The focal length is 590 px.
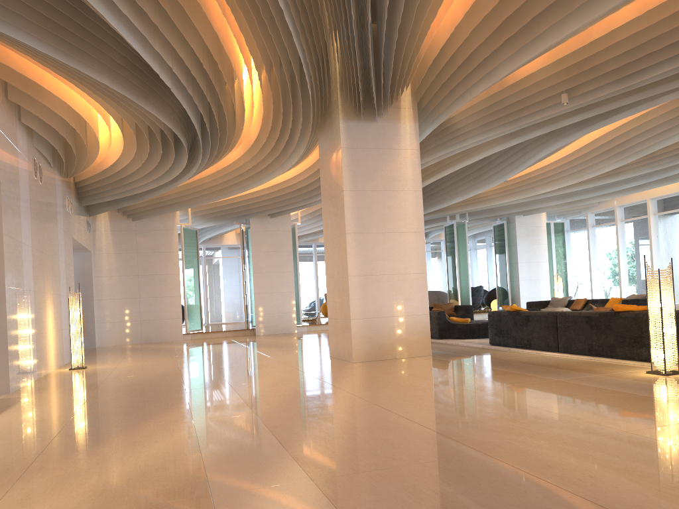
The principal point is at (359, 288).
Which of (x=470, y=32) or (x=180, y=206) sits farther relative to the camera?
(x=180, y=206)

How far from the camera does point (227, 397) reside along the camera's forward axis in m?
5.91

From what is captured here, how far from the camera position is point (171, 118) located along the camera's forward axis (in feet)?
27.4

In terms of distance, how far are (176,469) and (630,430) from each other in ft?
9.02

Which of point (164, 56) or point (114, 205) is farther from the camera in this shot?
point (114, 205)

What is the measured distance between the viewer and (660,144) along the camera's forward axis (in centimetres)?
1138

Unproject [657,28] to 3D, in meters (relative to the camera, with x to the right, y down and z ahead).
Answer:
(3.42, -2.99, 6.76)

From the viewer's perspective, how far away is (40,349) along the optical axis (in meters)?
8.93

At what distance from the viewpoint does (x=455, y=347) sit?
9.99m

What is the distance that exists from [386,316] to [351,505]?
20.0 feet

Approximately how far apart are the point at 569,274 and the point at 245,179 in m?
13.8

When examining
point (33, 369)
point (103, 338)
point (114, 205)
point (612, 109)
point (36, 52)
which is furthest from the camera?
point (103, 338)

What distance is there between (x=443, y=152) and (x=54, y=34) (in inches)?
268

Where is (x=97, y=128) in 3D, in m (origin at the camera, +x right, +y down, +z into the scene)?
(-4.53, -2.76, 10.17)

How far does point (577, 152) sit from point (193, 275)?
11.3 metres

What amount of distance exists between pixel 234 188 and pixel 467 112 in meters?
6.03

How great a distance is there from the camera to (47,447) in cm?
409

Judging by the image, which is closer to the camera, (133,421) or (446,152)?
(133,421)

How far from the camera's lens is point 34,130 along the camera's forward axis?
867cm

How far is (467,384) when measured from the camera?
5.90m

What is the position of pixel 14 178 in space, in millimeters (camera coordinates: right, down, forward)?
(-4616, -1467, 7854)

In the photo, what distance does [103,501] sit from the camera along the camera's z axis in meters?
2.85

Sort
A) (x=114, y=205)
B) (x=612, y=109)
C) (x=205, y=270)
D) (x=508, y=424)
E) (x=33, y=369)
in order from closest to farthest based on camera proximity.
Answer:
1. (x=508, y=424)
2. (x=33, y=369)
3. (x=612, y=109)
4. (x=114, y=205)
5. (x=205, y=270)
